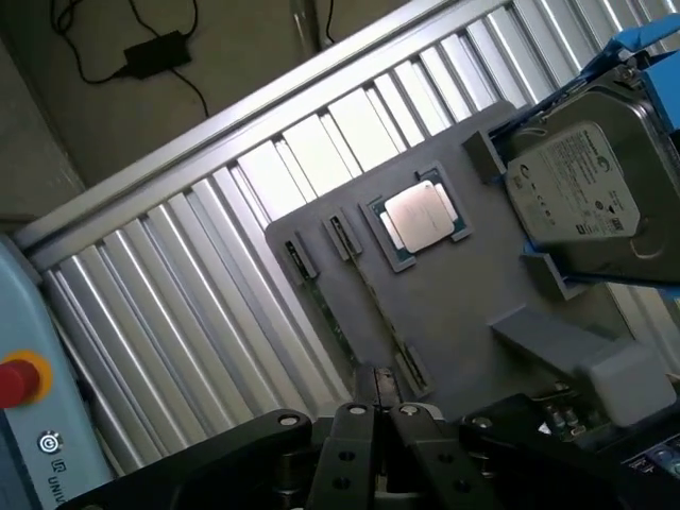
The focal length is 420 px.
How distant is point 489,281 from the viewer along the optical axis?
12.17 inches

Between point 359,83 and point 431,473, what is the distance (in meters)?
0.293

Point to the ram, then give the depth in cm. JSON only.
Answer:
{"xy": [374, 303], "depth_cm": 31.2}

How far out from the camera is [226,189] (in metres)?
0.320

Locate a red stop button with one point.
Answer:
[16,380]

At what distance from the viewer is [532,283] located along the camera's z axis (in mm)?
309

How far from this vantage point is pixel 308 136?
0.317 meters

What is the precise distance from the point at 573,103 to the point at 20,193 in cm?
110.8

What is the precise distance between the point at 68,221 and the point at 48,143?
95.2 cm

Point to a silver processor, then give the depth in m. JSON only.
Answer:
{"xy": [422, 213], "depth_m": 0.295}

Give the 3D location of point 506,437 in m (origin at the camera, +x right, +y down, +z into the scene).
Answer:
(0.039, 0.041, 0.096)

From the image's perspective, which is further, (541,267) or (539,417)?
(541,267)

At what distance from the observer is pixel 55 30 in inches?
46.75

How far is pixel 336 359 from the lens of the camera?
32.0 centimetres

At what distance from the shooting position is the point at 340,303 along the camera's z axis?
31.3 cm

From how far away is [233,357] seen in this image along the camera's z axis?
32.5 centimetres

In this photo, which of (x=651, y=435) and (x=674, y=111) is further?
(x=651, y=435)

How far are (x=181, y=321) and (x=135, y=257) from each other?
2.41 inches

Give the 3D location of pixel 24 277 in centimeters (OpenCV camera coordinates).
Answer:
(-21.8, 1.2, 28.7)

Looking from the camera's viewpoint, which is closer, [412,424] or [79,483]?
[412,424]

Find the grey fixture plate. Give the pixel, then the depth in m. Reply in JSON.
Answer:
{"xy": [468, 288], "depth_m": 0.310}
